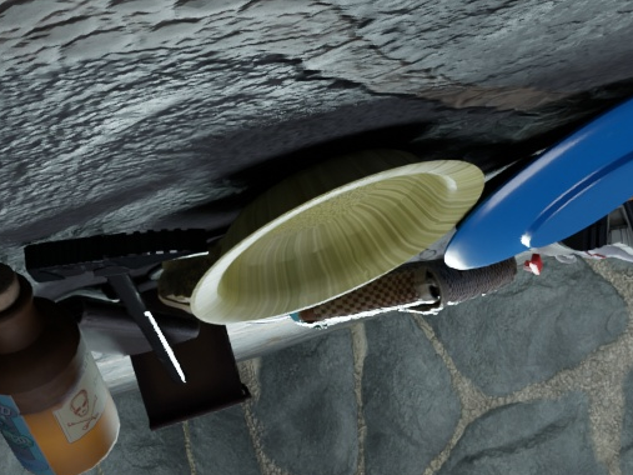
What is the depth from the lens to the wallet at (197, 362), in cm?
98.2
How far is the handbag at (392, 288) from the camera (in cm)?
94.4
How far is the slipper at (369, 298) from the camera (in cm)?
107.3
